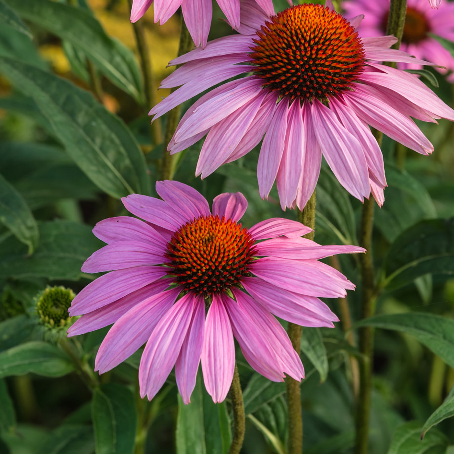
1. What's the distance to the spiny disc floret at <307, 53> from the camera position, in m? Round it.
About 0.41 m.
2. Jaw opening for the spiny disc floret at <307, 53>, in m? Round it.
About 0.03 m.
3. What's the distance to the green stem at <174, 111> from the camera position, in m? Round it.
About 0.47 m.
